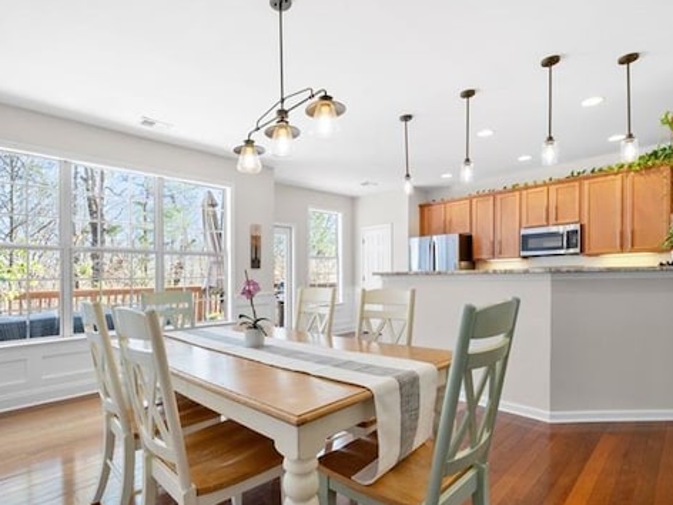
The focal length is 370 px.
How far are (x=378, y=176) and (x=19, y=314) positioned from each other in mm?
4734

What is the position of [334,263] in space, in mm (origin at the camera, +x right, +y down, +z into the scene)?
(-70, 216, 7123)

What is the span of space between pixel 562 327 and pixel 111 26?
370 centimetres

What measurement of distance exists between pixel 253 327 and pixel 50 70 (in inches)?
97.5

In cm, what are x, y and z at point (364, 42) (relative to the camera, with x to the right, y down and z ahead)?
(17, -137, 249)

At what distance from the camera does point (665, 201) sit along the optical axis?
4277 mm

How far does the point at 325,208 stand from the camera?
6.88 m

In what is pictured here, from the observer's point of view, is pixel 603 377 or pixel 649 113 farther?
pixel 649 113

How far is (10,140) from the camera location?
311 cm

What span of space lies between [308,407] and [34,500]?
1820 millimetres

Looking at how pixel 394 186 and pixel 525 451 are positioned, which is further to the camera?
pixel 394 186

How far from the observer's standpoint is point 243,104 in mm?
3317

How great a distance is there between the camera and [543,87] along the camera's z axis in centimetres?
321

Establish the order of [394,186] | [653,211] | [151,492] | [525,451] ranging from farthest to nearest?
[394,186] > [653,211] > [525,451] > [151,492]

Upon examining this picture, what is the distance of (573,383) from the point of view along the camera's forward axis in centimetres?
292

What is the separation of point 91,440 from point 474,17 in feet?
12.2

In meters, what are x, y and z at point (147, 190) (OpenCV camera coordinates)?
(-2.14, -0.69, 4.07)

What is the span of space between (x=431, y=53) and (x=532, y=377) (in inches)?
100.0

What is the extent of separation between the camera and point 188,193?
14.6 feet

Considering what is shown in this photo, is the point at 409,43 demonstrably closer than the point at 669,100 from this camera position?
Yes

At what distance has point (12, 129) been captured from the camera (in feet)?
10.3

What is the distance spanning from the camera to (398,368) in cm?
149

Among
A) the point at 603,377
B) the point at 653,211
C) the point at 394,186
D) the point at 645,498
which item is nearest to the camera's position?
the point at 645,498
